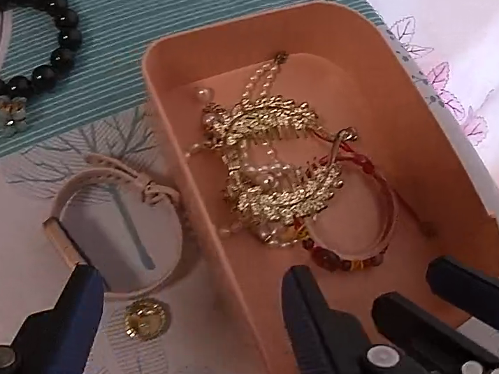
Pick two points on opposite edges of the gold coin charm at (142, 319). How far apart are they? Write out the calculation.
Physical size ≈ 2.1 cm
Endpoints: (124, 319), (169, 319)
Apparent size = 169 - 124 = 45 px
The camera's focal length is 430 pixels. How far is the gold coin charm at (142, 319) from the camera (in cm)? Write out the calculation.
Depth = focal length · physical size / apparent size = 430 · 2.1 / 45 = 20.1 cm
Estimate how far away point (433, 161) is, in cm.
20.1
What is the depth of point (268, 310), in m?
0.194
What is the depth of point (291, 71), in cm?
25.1
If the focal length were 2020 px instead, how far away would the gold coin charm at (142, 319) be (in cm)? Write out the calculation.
Depth = focal length · physical size / apparent size = 2020 · 2.1 / 45 = 94.3 cm
